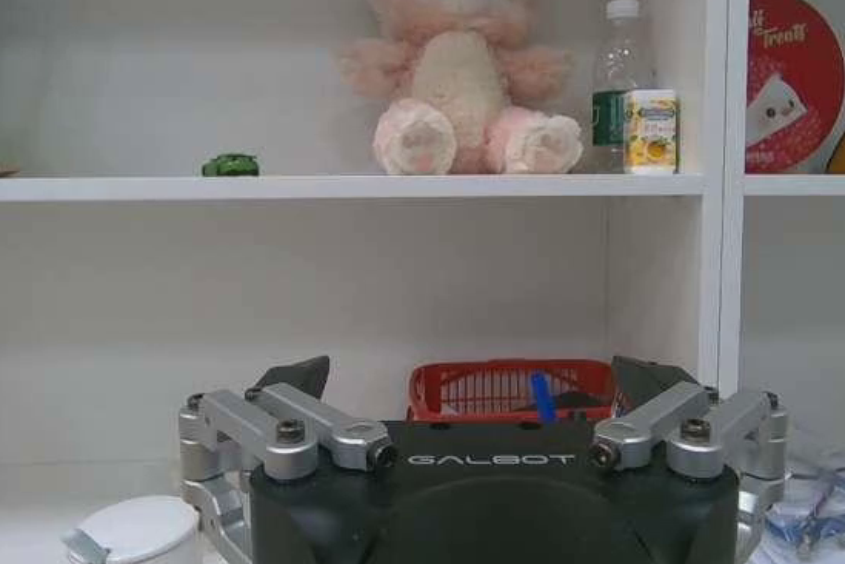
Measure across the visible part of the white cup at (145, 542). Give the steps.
Real size ≈ 9.0 cm
Edge pixels: (63, 542), (200, 542)
Size in pixels = 200 − 63 = 137 px
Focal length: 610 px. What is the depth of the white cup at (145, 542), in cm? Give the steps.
Depth = focal length × real size / size in pixels = 610 × 9.0 / 137 = 40.1 cm
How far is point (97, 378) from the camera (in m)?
0.743
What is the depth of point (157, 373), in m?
0.748
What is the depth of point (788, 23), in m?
0.694
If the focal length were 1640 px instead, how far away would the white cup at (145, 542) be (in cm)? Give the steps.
Depth = focal length × real size / size in pixels = 1640 × 9.0 / 137 = 107.7 cm
